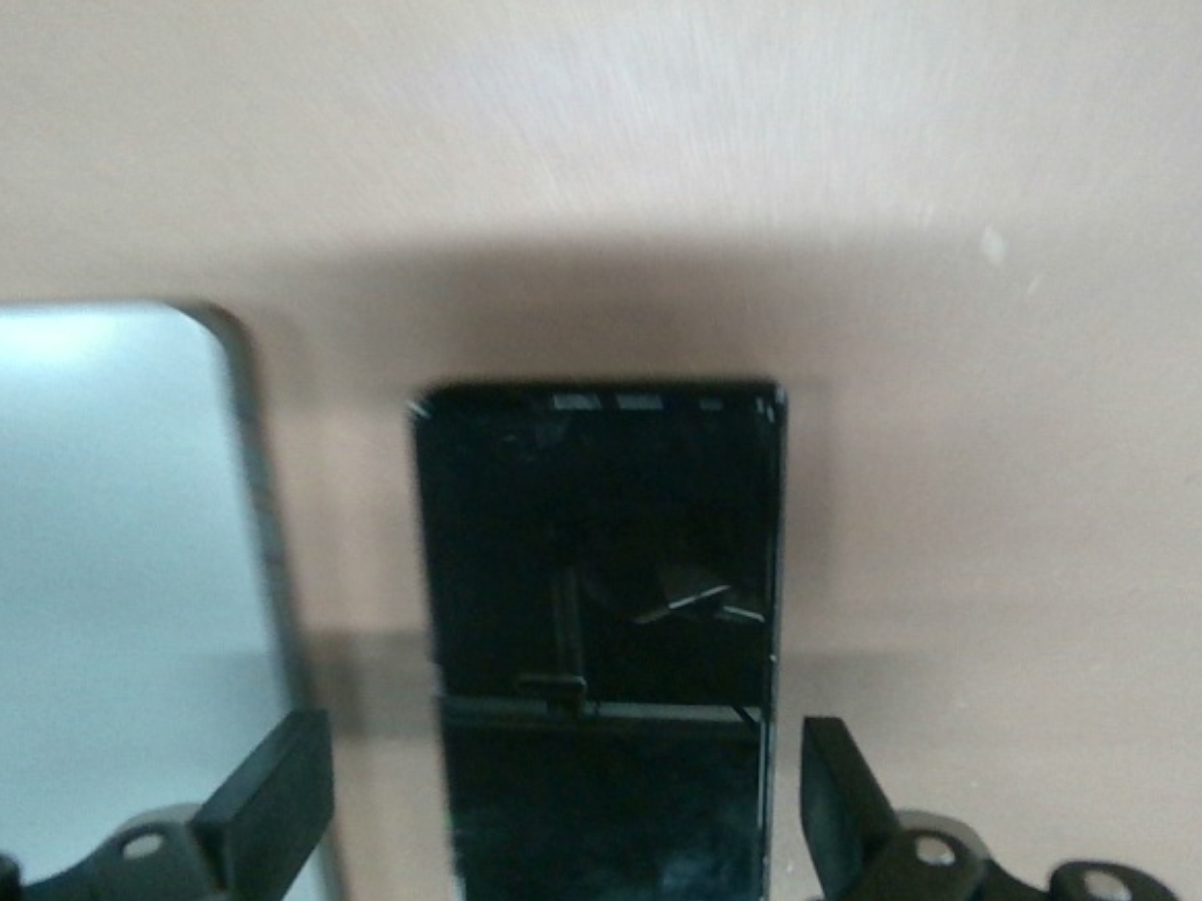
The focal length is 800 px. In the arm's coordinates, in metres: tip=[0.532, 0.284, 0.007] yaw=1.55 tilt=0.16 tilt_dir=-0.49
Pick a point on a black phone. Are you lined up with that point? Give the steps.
Black phone: pixel (596, 627)
Going straight down, the gripper lands at: (575, 734)
Gap right in the picture ≈ 0.005 m
Gap up in the picture ≈ 0.028 m
Picture right, in the arm's axes = (cos(yaw), sin(yaw)) = (cos(1.55), sin(1.55)) = (0.021, 1.000)
Picture up, in the arm's axes = (-sin(yaw), cos(yaw)) = (-1.000, 0.021)
Move = gap right × picture right + gap up × picture up = 0.005 × (0.021, 1.000) + 0.028 × (-1.000, 0.021) = (-0.028, 0.006) m
Target = tip + move = (0.532, 0.284) + (-0.028, 0.006) = (0.504, 0.290) m
Length of the move = √((-0.028)² + 0.006²) = 0.029 m
Lined up (within 0.02 m)? 0.029 ≥ 0.02, so no
